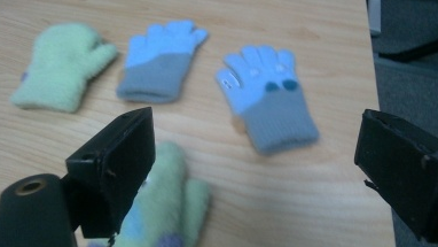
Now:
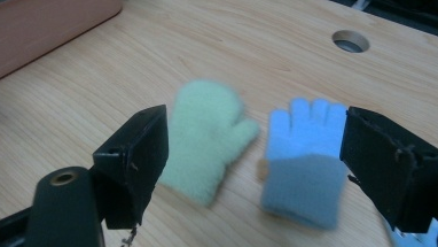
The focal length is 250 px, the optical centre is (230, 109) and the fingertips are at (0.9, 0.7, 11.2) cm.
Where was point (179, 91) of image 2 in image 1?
[37, 38]
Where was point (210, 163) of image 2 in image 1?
[69, 78]
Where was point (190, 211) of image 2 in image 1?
[60, 121]
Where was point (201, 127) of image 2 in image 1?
[60, 56]
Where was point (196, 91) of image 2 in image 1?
[52, 32]
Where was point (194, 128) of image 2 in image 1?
[54, 60]
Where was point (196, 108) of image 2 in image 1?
[54, 45]
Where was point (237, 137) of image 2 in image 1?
[95, 57]
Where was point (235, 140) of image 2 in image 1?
[93, 60]
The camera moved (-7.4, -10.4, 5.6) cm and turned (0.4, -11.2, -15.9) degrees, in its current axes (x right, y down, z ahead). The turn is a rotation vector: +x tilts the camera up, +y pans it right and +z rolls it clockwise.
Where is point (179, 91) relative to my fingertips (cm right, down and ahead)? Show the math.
Match in image 1: (37, 38)
Lens distortion: small
Corrected for the turn = (37, 38) rotated by (-0.4, 11.2, 15.9) degrees = (128, 9)
Disparity in y = 9 - 91 = -82 px
Pixels from centre = 9 - 109 = -100 px
Depth = (focal length * move down - pixels from centre * move ahead) / disparity = (250 * (-10.4) - (-100) * 5.6) / (-82) = (-2600 - (-560)) / (-82) = -2040 / (-82) = 24.9 cm
Right of the camera = (x - centre x) * depth / focal length = (179 - 230) * 24.9 / 250 = -5.1 cm
Down from the camera = (y - centre y) * depth / focal length = (91 - 109) * 24.9 / 250 = -1.8 cm
From the fingertips = (right, down, depth) - fingertips = (-5.1, -1.8, 24.9) - (0.9, 0.7, 11.2) = (-6.0, -2.5, 13.7) cm
Between the fingers? no
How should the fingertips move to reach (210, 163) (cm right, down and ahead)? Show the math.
Match in image 1: (69, 78)
Lens distortion: small
Corrected for the turn = (69, 78) rotated by (-0.4, 11.2, 15.9) degrees = (143, 50)
Disparity in y = 50 - 163 = -113 px
Pixels from centre = 50 - 109 = -59 px
Depth = (focal length * move down - pixels from centre * move ahead) / disparity = (250 * (-10.4) - (-59) * 5.6) / (-113) = (-2600 - (-330.4)) / (-113) = -2269.6 / (-113) = 20.1 cm
Right of the camera = (x - centre x) * depth / focal length = (210 - 230) * 20.1 / 250 = -1.6 cm
Down from the camera = (y - centre y) * depth / focal length = (163 - 109) * 20.1 / 250 = 4.3 cm
From the fingertips = (right, down, depth) - fingertips = (-1.6, 4.3, 20.1) - (0.9, 0.7, 11.2) = (-2.5, 3.6, 8.9) cm
Between the fingers? no
